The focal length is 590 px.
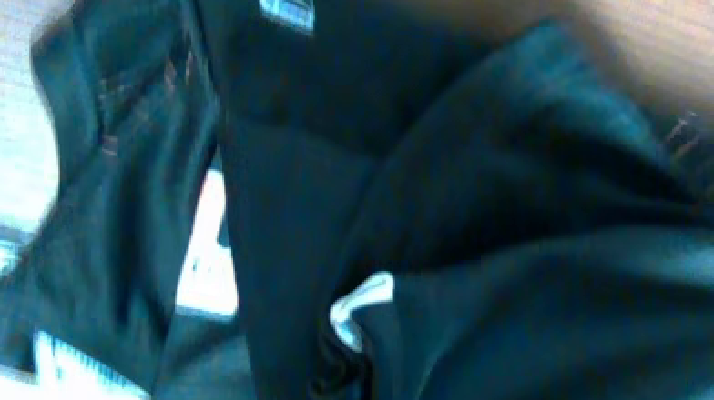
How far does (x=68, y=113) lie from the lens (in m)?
0.189

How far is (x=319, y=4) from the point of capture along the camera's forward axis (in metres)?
0.184

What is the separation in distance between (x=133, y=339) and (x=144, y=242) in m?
0.038

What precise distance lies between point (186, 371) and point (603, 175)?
166 mm

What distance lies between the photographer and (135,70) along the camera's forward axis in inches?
7.28

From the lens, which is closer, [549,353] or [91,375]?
[549,353]

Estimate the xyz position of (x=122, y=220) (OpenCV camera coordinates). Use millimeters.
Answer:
(-78, 7, 197)

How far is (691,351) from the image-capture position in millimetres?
203

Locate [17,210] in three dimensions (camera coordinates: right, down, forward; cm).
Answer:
(-11.5, 0.4, 20.2)

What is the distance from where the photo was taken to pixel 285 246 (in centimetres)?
18.3

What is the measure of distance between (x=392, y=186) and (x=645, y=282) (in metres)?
0.096

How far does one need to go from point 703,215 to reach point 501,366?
0.100m

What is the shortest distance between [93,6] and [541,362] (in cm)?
17.9

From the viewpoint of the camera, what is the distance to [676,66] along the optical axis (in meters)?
0.210

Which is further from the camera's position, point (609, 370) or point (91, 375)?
point (91, 375)

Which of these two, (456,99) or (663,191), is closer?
(456,99)

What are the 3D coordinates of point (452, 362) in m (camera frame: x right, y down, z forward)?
(0.031, 0.053, 0.189)

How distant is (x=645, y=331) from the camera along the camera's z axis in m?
0.201

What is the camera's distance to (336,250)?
0.184m

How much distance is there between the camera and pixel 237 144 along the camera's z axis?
18.5 cm

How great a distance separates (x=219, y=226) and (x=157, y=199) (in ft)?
0.071
